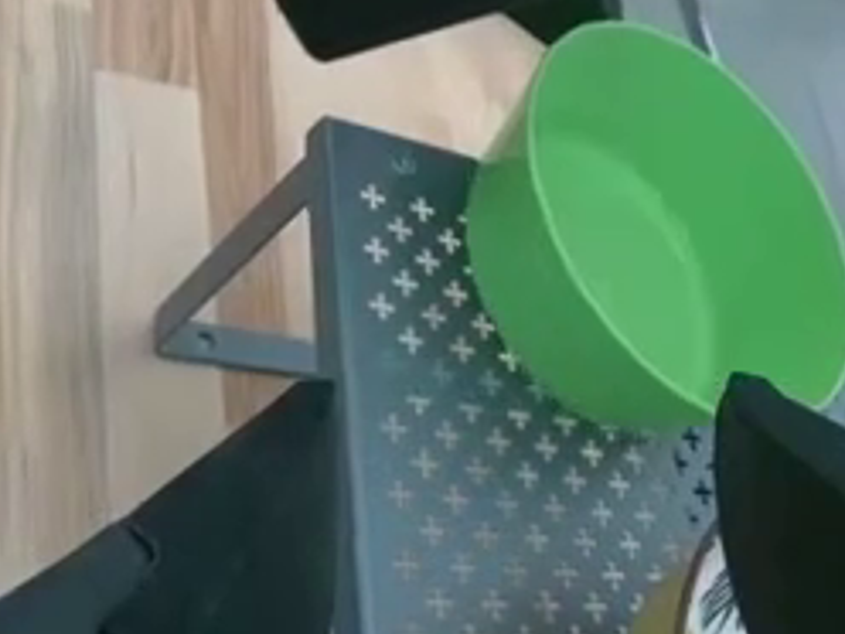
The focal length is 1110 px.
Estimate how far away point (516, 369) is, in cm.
29.1
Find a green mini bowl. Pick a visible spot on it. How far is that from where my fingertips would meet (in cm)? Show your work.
Where the fingertips would meet: at (530, 417), depth ~ 10.9 cm
Green mini bowl: at (662, 274), depth ~ 33.3 cm
Forward = object depth - fingertip depth = 33.3 - 10.9 = 22.4 cm
Right of the fingertips ~ 6.1 cm
Down from the fingertips ~ -0.5 cm
Straight-line distance = sqrt(forward**2 + right**2 + down**2) = sqrt(22.4**2 + 6.1**2 + (-0.5)**2) = 23.2 cm
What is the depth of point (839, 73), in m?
2.603
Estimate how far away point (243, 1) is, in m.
0.490
